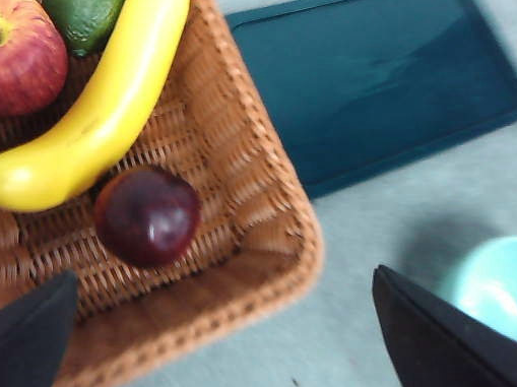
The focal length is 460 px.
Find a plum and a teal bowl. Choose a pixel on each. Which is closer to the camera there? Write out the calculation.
Plum: pixel (146, 215), depth ≈ 24.8 cm
Teal bowl: pixel (504, 289), depth ≈ 35.9 cm
Comparison: 24.8 < 35.9
Closer: plum
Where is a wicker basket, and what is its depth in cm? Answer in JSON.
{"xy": [245, 181], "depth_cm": 30.0}
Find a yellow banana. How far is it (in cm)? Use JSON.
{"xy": [88, 109], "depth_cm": 28.0}
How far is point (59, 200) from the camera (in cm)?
26.7
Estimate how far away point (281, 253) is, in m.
0.279
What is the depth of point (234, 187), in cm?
30.9
